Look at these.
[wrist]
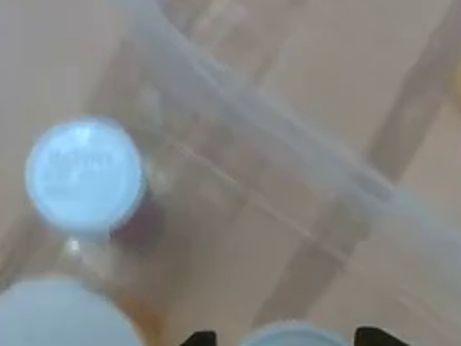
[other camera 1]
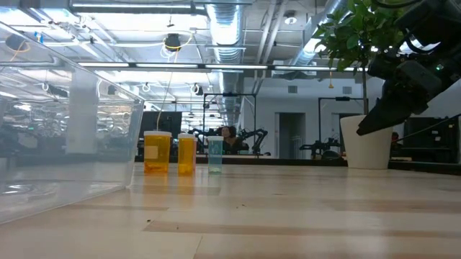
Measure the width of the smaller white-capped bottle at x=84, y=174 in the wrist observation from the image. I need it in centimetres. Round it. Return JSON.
{"result_cm": 3}
